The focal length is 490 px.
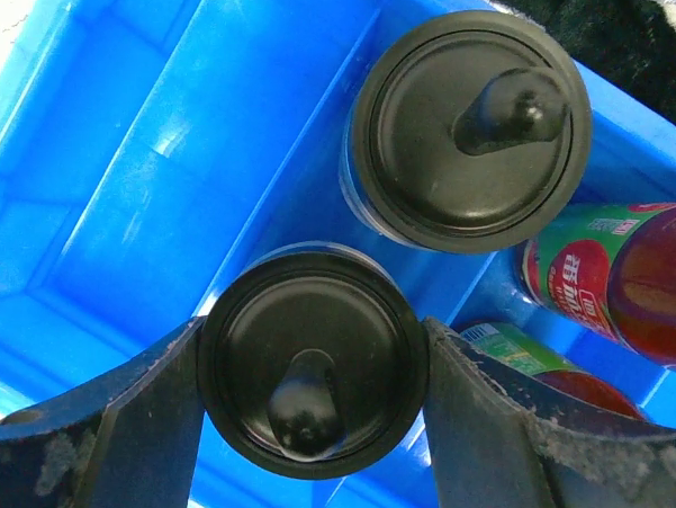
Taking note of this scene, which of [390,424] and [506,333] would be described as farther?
[506,333]

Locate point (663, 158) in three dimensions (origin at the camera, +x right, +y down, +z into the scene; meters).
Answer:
(0.103, -0.030, 0.158)

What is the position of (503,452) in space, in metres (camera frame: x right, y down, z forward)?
(0.026, 0.032, 0.078)

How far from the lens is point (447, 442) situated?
11.2cm

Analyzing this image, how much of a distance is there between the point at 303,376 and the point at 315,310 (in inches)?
1.01

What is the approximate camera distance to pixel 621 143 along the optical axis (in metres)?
0.164

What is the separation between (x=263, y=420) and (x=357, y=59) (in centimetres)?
13.1

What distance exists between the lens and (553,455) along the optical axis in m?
0.061

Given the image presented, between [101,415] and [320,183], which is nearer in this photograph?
[101,415]

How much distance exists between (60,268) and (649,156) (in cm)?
25.1

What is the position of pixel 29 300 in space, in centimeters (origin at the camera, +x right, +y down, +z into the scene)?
(-14.3, 2.1, 21.8)

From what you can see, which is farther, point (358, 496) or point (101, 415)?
point (358, 496)

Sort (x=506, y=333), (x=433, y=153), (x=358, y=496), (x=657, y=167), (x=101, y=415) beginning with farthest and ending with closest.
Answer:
(x=358, y=496), (x=506, y=333), (x=657, y=167), (x=433, y=153), (x=101, y=415)

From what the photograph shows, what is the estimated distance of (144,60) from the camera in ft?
0.684

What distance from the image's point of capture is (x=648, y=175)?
0.560 ft

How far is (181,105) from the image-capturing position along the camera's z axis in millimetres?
232

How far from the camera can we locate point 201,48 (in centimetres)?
22.9

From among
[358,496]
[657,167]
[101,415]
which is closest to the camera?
[101,415]

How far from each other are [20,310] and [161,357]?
14.3cm

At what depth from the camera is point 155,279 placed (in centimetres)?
23.9

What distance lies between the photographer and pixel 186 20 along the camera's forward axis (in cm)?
22.4

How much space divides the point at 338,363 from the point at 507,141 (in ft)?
0.217

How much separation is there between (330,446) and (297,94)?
0.180m
